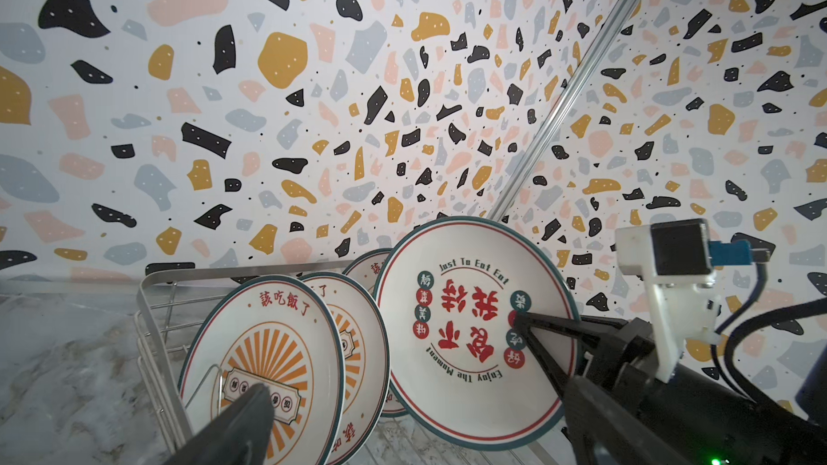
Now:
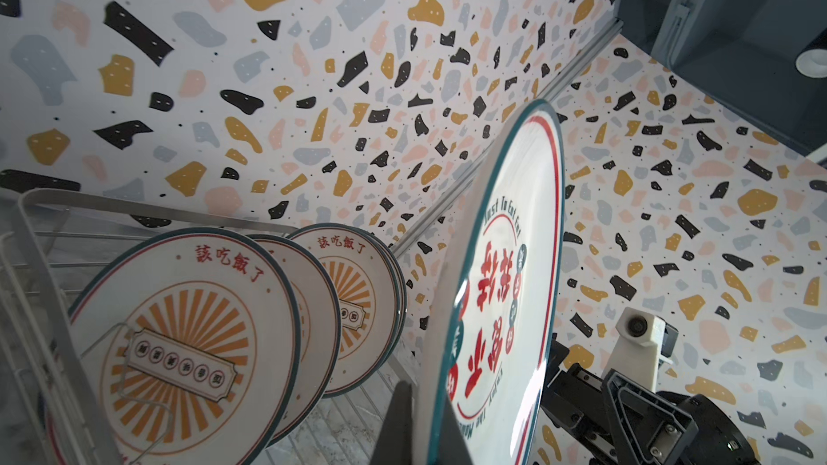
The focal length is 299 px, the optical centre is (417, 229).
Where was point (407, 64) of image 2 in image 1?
[425, 82]
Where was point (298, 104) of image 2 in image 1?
[335, 152]
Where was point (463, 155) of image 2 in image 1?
[512, 147]
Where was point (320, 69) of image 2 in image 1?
[346, 116]
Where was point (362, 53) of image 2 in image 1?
[379, 89]
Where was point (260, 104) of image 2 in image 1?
[305, 162]
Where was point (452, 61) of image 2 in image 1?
[471, 61]
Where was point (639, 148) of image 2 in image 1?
[733, 71]
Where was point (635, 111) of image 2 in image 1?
[715, 29]
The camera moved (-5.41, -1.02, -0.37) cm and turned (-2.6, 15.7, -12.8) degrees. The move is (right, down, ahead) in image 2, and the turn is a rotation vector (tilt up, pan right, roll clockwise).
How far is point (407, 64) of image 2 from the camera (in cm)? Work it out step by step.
Same point in image 1: (425, 82)
Lens distortion: small, but non-square pixels can throw off triangulation
Estimated depth ≈ 50.9 cm
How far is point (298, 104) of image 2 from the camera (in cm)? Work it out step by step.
Same point in image 1: (335, 152)
Lens distortion: small
Without the rotation = (335, 152) rotated by (2.6, -15.7, 12.8) degrees = (260, 99)
Disparity in x = 260 − 298 = -38 px
Pixels from centre = 260 − 417 = -157 px
Depth = (focal length × move right − pixels from centre × move ahead) / disparity = (299 × (-5.41) − (-157) × (-0.37)) / (-38) = (-1617.59 − 58.09) / (-38) = -1675.68 / (-38) = 44.1 cm
